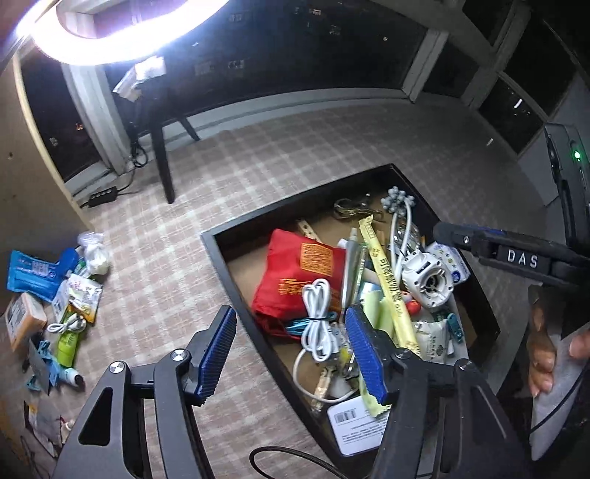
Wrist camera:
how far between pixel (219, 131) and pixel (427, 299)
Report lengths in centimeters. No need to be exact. About 45 centimeters
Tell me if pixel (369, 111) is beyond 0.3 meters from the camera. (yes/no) Yes
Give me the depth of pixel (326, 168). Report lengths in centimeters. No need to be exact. About 38 centimeters
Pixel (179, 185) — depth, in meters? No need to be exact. About 0.33 meters
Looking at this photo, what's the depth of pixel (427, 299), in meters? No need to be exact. About 0.23 meters
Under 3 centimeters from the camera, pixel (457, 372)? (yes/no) No
